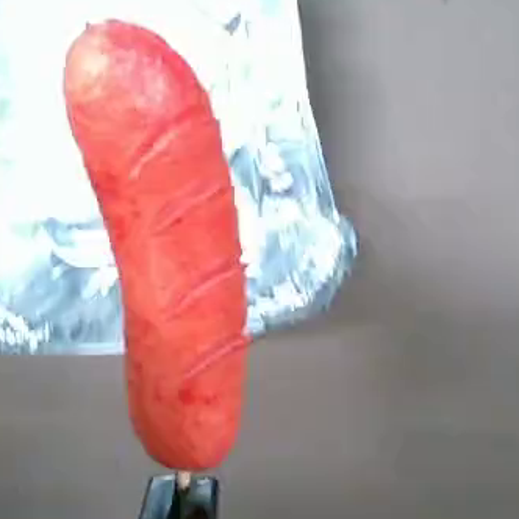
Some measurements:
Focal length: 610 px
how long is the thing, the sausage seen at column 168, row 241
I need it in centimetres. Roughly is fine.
9 centimetres or so.
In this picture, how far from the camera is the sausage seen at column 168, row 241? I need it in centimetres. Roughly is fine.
About 11 centimetres.
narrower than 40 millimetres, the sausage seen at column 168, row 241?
yes
